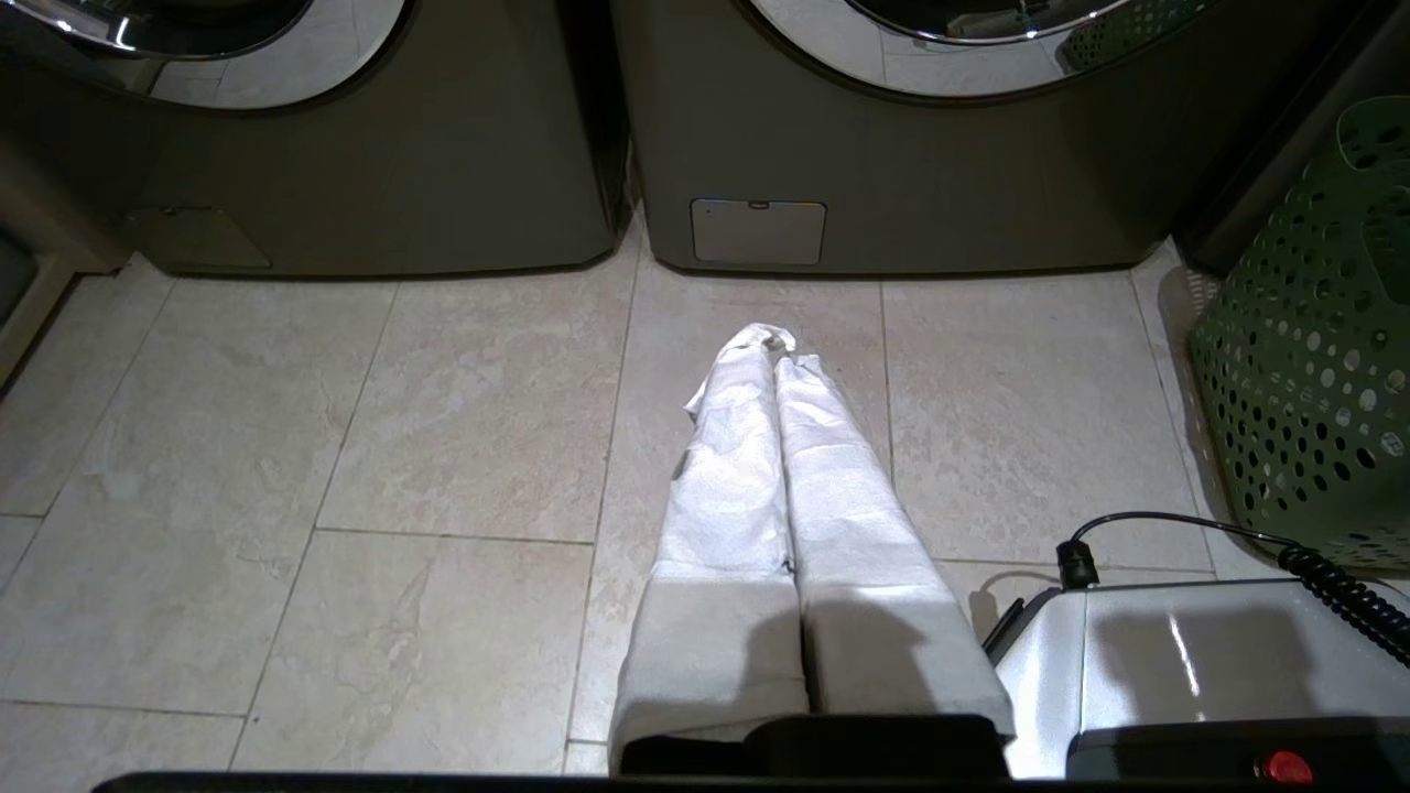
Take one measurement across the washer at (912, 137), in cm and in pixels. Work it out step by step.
Actual size ≈ 66.6 cm
Edges: (633, 137), (1243, 137)
Size in the image = 1243 - 633 = 610 px
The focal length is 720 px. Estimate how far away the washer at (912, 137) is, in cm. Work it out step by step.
Depth = focal length × actual size / size in the image = 720 × 66.6 / 610 = 78.6 cm
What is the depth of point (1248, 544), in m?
0.755
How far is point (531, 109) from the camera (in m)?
0.757
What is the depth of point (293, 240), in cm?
91.8
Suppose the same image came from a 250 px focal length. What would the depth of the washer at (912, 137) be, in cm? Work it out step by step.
Depth = focal length × actual size / size in the image = 250 × 66.6 / 610 = 27.3 cm
